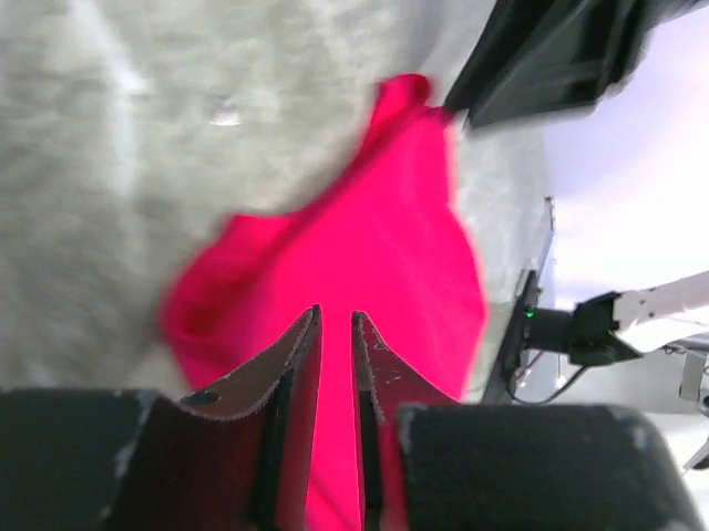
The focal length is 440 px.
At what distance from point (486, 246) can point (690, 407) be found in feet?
3.10

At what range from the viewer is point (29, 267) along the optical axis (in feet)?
0.39

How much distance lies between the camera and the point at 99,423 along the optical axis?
1.28 inches

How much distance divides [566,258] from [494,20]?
72.1 cm

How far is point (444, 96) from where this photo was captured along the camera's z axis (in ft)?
1.15

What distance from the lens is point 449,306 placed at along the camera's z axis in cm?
33.6

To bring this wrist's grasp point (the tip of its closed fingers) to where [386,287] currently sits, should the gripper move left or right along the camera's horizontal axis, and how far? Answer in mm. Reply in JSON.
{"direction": "right", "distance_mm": 26}

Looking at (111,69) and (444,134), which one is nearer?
(111,69)

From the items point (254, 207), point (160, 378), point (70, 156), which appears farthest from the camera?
point (254, 207)

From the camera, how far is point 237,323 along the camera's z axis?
17.0 cm

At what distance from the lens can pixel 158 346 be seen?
15.5cm

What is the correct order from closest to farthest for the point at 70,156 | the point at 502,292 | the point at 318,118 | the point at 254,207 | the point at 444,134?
the point at 70,156, the point at 254,207, the point at 318,118, the point at 444,134, the point at 502,292

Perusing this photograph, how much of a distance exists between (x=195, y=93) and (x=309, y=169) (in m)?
0.07

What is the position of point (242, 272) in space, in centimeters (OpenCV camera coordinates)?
(-4.5, 0.2, 17.7)

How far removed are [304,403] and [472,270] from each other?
0.940 feet

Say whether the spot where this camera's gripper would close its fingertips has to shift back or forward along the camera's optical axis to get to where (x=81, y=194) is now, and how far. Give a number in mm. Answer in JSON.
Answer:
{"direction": "back", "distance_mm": 20}

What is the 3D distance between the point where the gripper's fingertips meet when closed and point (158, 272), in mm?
65

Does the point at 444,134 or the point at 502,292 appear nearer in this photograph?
the point at 444,134

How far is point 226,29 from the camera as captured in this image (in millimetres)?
169

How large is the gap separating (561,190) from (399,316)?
0.63 m

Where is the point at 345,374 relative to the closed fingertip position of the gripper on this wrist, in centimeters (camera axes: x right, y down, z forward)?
(0.2, 3.9, 8.3)

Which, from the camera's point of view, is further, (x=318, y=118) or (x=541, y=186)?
(x=541, y=186)

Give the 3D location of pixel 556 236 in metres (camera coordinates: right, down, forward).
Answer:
(0.398, -0.063, 0.843)

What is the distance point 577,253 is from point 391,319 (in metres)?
0.71

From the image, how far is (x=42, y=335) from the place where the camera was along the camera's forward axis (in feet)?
0.41

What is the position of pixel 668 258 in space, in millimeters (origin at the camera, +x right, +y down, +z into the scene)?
(563, -18, 764)

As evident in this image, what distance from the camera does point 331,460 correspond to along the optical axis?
224 millimetres
